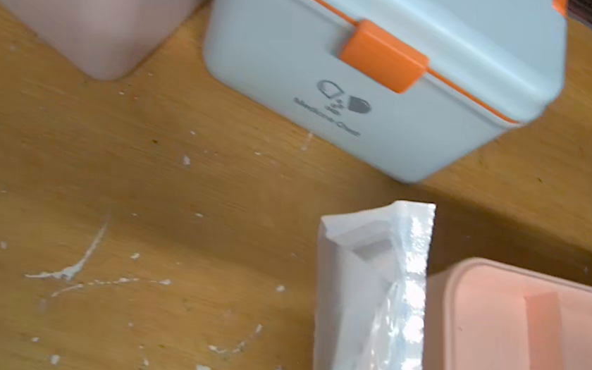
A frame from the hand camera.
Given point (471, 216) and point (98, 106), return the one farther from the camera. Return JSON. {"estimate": "point (471, 216)"}
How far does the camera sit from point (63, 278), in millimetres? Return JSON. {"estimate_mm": 288}
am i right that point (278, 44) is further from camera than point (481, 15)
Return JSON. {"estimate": true}
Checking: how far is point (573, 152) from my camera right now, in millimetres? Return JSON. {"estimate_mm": 500}
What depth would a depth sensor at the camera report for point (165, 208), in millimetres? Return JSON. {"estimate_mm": 322}
